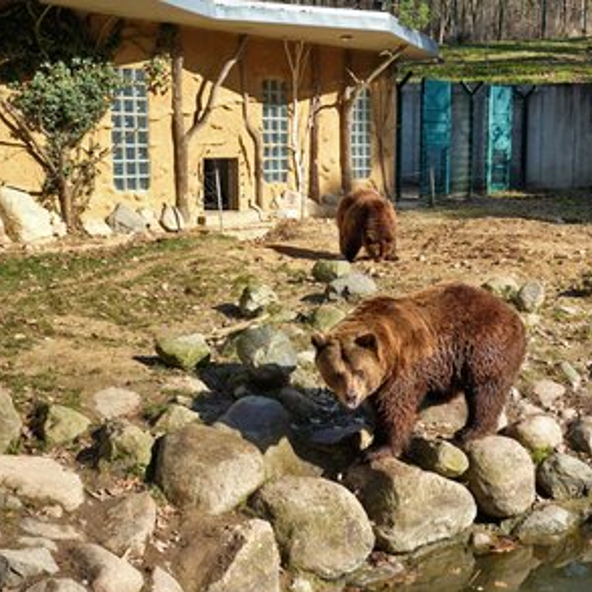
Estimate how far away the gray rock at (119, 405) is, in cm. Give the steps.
Endpoints: (90, 406), (141, 398)
Real span ≈ 35.0 cm
Apparent span = √((141 − 90)² + (406 − 398)²) = 52 px
Focal length ≈ 1040 px
Depth = focal length × real span / apparent span = 1040 × 35.0 / 52 = 700.0 cm
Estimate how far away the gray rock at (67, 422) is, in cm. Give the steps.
Endpoints: (37, 424), (91, 424)
Real span ≈ 34.7 cm
Apparent span = 91 − 37 = 54 px
Depth = focal length × real span / apparent span = 1040 × 34.7 / 54 = 668.3 cm
